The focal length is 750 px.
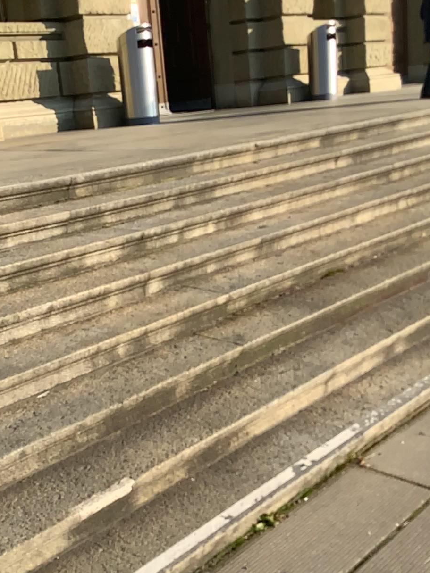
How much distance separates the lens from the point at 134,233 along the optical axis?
14.2 feet

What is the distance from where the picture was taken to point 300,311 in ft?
13.0

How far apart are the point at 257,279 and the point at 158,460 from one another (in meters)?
1.59

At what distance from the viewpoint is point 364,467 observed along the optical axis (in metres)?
3.09

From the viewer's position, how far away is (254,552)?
2.58 meters

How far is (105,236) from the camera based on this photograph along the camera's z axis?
4196 millimetres

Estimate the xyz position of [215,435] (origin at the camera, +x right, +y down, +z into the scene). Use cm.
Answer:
(0, 59, 299)

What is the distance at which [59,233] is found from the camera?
162 inches

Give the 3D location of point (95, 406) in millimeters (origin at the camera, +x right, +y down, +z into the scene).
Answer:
(-480, 483, 2976)

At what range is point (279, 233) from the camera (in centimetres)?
478

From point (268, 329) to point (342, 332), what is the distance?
430 mm

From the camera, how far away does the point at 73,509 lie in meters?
2.46

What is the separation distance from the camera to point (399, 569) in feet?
8.05

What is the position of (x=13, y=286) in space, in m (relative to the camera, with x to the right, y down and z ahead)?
(-0.96, 0.00, 3.52)

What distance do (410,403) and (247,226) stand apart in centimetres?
179
